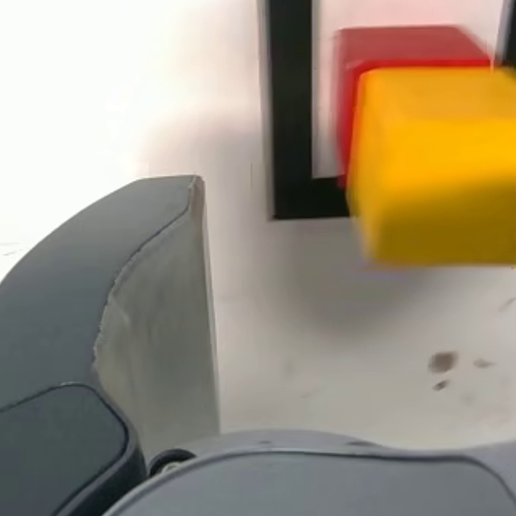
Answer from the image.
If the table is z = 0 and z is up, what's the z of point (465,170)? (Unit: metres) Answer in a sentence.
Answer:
Its height is 0.083 m.
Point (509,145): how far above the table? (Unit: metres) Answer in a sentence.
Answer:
Its height is 0.083 m.
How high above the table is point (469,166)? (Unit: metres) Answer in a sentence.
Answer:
It's 0.083 m up.
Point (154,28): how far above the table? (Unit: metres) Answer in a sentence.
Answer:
Its height is 0.000 m.
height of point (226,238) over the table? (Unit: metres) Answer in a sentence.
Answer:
It's 0.000 m up.
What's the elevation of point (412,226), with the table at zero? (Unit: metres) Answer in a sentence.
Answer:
It's 0.083 m up.
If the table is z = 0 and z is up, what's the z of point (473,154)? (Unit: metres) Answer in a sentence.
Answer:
It's 0.083 m up.
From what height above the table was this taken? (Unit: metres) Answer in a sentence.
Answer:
It's 0.221 m up.
